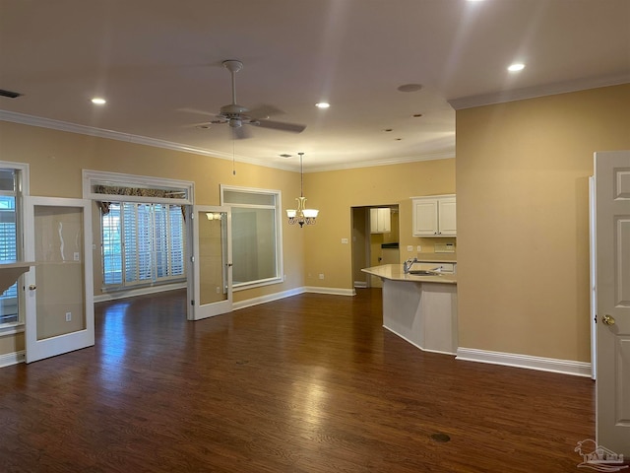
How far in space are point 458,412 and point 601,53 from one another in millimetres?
3233

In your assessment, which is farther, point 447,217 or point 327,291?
point 327,291

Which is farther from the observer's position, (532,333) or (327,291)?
(327,291)

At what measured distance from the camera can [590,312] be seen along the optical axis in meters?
4.16

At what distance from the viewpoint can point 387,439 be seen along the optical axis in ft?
10.0

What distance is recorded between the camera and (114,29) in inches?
116

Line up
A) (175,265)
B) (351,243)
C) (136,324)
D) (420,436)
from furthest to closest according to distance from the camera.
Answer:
(175,265) > (351,243) > (136,324) > (420,436)

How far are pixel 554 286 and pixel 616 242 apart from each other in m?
1.73

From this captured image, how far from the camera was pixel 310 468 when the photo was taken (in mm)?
2691

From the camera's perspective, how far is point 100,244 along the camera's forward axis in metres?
9.91

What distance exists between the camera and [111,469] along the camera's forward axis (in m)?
2.74

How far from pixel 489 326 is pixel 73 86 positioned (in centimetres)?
498

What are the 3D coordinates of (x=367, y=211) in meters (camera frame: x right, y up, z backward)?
(1.35, 0.65, -10.78)

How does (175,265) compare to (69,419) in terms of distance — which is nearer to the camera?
(69,419)

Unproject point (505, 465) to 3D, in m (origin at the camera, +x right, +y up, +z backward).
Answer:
(1.22, -1.46, -2.68)

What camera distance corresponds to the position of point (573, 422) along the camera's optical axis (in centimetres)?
326

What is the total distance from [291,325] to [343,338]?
113cm

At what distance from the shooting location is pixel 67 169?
548 centimetres

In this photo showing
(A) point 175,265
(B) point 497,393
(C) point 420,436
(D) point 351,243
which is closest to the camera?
(C) point 420,436

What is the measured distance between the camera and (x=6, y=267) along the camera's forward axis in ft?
7.48

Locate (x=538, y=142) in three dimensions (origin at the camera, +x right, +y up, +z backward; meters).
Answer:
(2.34, 0.98, -4.38)

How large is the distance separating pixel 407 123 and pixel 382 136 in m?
0.81

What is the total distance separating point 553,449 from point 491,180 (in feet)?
8.99
